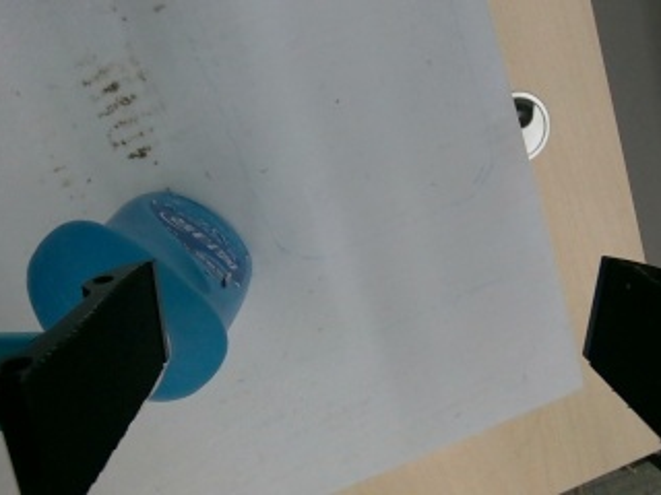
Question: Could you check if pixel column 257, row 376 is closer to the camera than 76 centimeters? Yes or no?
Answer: yes

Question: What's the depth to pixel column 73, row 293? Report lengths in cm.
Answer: about 16.2 centimeters

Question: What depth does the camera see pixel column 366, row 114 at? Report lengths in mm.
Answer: about 322 millimeters

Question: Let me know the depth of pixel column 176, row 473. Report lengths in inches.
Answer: about 13.8 inches

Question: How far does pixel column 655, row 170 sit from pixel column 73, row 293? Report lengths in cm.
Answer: about 138.6 centimeters

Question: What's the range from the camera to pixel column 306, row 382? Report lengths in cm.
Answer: about 35.3 centimeters

